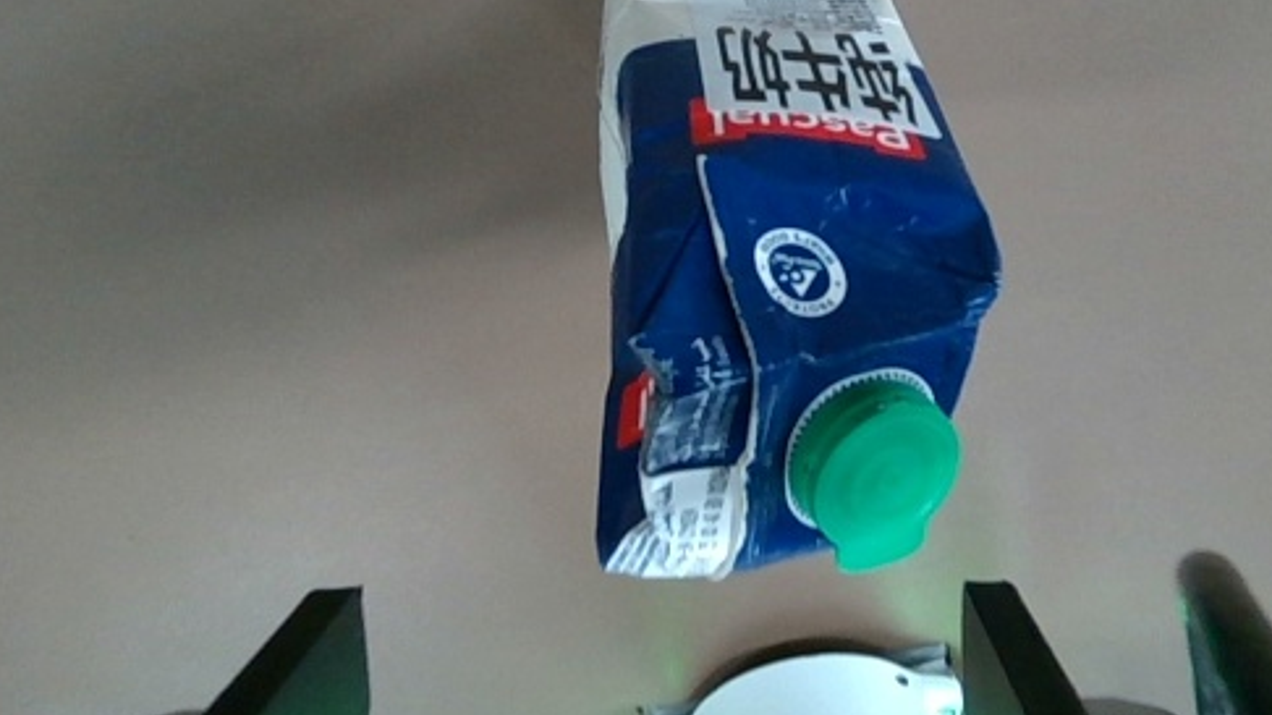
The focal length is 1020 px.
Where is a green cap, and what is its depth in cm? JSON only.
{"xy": [872, 457], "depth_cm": 17.8}
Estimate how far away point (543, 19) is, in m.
0.339
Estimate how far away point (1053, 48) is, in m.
0.368
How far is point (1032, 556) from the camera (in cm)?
55.5
